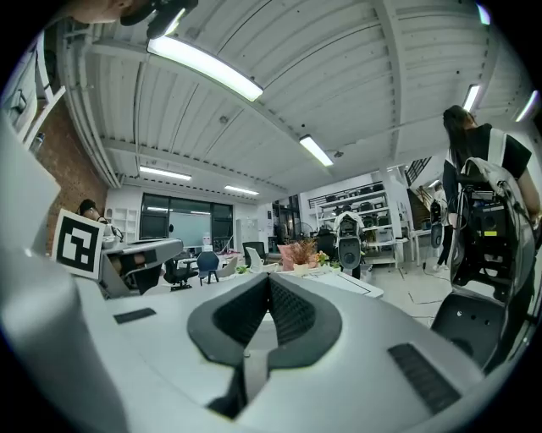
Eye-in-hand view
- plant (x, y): (301, 250)
